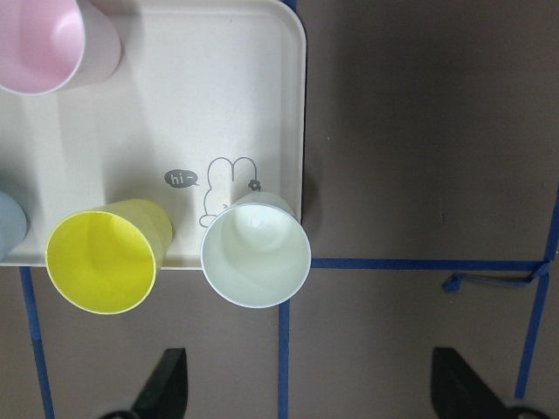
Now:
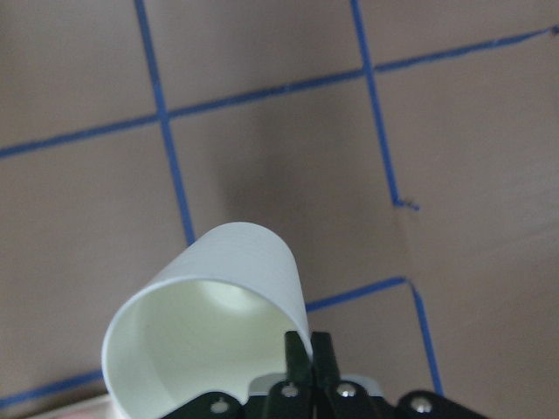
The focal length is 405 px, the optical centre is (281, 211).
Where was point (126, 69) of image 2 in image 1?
out of view
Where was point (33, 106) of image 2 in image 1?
out of view
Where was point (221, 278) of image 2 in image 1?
moved
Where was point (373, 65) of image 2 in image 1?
out of view
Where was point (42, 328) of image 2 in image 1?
out of view
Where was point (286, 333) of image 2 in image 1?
on the gripper
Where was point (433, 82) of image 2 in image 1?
out of view
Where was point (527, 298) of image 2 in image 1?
out of view
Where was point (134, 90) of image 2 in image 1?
out of view
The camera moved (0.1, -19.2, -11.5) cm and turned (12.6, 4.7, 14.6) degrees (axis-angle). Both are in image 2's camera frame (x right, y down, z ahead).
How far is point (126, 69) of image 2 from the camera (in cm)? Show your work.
Same point in image 1: out of view, so can't triangulate
Estimated depth: about 42.2 cm
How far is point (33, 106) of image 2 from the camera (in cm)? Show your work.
Same point in image 1: out of view, so can't triangulate
Estimated depth: about 41.2 cm
